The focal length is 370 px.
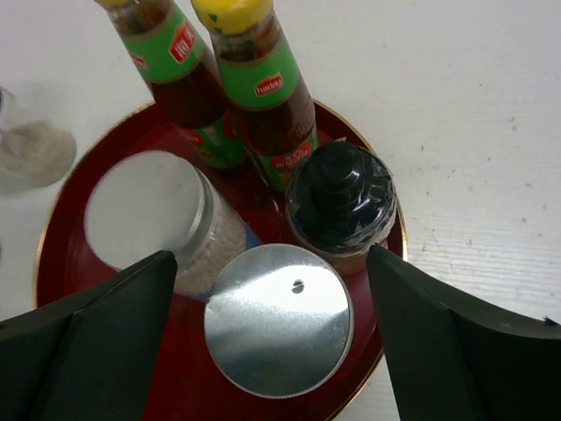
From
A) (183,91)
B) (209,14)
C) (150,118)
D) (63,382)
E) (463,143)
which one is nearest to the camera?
(63,382)

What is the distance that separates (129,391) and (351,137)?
0.813 feet

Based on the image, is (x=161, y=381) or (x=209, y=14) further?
(x=161, y=381)

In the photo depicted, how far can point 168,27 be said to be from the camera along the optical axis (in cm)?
18.8

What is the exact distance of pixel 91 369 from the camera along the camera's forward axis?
3.35 inches

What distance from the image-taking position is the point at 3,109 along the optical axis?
0.958ft

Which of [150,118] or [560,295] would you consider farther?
[150,118]

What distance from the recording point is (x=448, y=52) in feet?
1.095

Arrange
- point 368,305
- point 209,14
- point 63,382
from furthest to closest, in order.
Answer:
point 368,305, point 209,14, point 63,382

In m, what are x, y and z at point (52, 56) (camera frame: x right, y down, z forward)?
(-0.259, -0.175, 0.417)

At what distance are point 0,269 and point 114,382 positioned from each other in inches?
13.07

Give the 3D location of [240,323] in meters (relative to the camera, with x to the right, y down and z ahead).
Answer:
(-0.015, 0.043, 0.142)

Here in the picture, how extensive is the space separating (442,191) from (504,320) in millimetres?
242

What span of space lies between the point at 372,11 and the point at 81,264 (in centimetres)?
36.4

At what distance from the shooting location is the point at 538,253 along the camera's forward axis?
0.890 ft

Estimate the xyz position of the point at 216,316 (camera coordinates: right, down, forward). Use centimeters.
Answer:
(-2.5, 4.1, 14.4)

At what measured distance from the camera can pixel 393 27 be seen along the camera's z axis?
35.1 cm

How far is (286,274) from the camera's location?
145mm

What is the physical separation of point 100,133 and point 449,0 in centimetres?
36.6

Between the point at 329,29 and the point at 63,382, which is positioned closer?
the point at 63,382

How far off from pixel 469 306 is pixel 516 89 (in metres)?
0.305

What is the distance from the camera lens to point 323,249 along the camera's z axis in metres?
0.201

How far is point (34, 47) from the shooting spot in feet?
1.401
